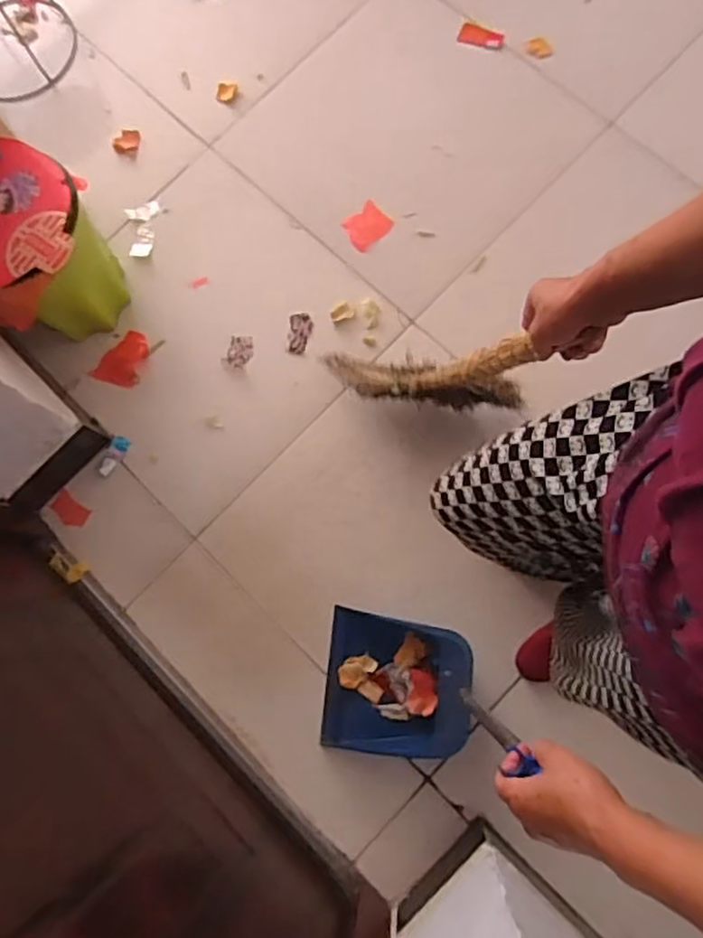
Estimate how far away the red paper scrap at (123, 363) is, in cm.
142.0
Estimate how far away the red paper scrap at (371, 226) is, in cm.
145.0
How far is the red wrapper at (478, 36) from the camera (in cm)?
153.9
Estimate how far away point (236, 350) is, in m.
1.402
